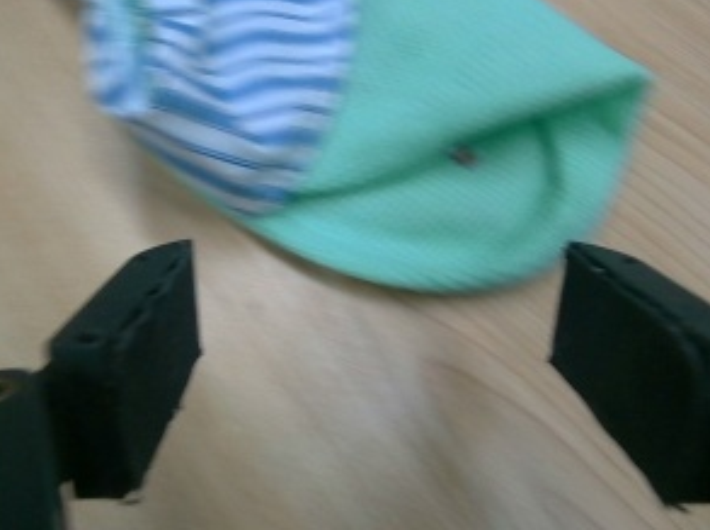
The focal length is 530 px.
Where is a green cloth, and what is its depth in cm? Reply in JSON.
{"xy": [481, 76], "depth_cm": 15.5}
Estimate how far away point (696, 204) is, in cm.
15.7
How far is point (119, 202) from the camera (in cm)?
14.5
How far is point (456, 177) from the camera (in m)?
0.150
